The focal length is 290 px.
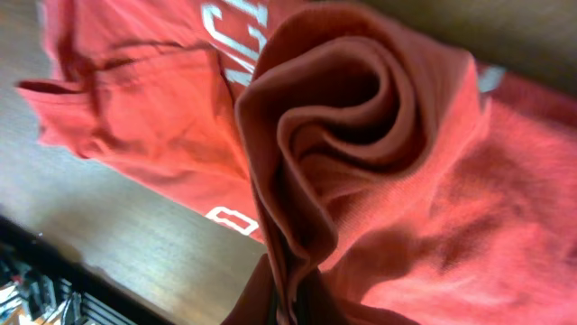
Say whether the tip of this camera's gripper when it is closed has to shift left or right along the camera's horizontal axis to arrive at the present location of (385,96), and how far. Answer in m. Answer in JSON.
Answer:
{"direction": "right", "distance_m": 0.036}

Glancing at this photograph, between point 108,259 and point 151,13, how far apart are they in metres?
0.313

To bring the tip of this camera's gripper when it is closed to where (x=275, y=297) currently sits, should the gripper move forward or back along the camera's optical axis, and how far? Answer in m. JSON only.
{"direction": "back", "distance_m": 0.029}

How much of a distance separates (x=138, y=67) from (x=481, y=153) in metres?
0.229

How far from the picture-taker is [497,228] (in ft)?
0.548

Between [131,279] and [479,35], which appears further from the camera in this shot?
[131,279]

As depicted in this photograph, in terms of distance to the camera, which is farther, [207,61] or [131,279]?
[131,279]

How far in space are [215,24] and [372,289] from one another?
0.191 m

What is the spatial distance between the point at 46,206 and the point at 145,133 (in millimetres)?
244

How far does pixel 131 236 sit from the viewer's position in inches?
12.87

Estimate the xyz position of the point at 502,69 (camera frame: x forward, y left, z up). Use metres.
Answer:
(0.150, -0.112, 0.047)

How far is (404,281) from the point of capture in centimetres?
18.8

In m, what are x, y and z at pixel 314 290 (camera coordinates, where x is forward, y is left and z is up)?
(0.067, -0.007, -0.030)

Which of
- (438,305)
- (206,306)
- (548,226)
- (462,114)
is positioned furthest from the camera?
(206,306)

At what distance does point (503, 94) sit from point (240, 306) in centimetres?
15.9

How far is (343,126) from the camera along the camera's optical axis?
0.364 feet

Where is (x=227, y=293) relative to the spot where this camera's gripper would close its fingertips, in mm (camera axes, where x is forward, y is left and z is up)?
(209, 61, -103)

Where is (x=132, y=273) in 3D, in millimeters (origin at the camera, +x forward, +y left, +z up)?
(356, 188, -138)

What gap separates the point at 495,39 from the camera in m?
0.148

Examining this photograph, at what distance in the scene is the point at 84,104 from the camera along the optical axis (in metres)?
0.226

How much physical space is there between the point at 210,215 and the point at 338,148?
16.8 cm

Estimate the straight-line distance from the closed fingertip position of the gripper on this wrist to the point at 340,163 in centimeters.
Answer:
4.6

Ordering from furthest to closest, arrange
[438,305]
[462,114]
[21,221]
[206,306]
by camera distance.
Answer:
[21,221], [206,306], [438,305], [462,114]

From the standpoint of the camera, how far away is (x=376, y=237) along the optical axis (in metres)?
0.178

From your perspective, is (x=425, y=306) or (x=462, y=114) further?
(x=425, y=306)

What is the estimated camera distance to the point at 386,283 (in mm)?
188

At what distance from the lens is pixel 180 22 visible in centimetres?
17.8
